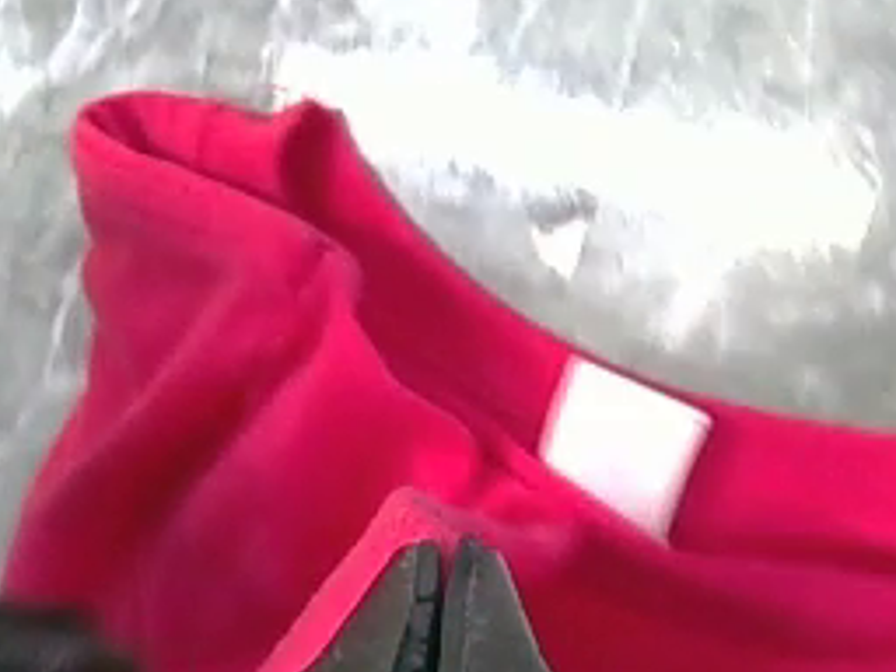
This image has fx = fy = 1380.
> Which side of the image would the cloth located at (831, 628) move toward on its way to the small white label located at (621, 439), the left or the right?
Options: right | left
left
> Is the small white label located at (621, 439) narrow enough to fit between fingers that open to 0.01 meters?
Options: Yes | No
No
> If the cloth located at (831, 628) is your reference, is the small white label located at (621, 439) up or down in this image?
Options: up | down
up
